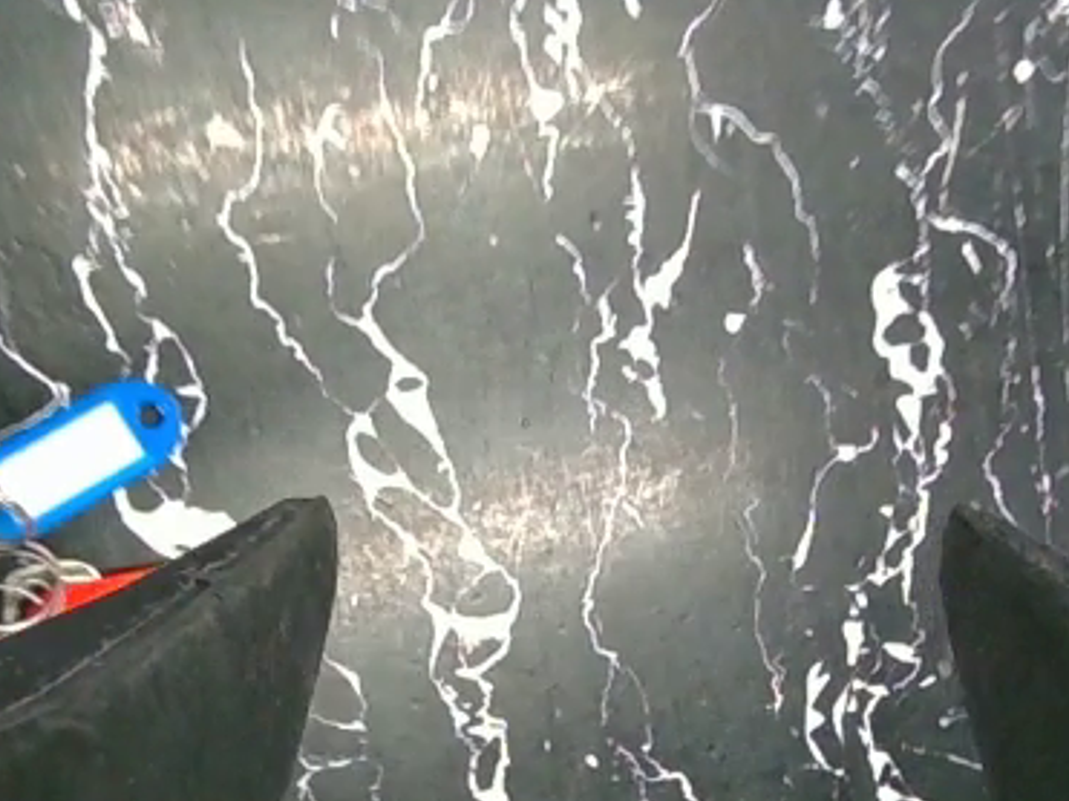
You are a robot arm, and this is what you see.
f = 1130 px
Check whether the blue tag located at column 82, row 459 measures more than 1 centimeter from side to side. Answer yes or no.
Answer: yes
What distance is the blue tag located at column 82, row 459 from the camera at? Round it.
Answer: 25 centimeters
